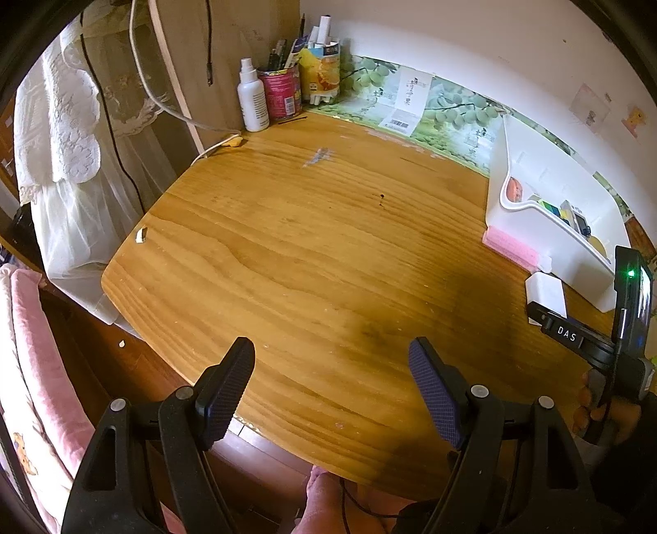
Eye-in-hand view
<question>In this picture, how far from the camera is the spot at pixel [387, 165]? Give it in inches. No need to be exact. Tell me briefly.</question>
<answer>About 13 inches from the camera.</answer>
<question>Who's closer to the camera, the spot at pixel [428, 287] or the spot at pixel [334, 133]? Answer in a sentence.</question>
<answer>That's the spot at pixel [428, 287].</answer>
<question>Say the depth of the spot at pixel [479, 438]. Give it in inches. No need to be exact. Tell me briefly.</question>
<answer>2 inches, roughly.</answer>
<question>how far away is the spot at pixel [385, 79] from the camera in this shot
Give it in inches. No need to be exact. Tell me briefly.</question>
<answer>14 inches from the camera.</answer>
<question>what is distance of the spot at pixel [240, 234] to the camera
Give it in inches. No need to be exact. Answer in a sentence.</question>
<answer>The depth is 11 inches.</answer>
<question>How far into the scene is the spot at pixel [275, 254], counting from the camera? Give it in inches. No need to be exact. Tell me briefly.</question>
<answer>Somewhere near 10 inches.</answer>
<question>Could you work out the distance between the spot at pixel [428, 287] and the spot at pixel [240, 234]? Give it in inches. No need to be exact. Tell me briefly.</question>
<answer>8 inches</answer>
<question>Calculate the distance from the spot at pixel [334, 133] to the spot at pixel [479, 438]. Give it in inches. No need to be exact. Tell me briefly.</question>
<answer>About 16 inches apart.</answer>
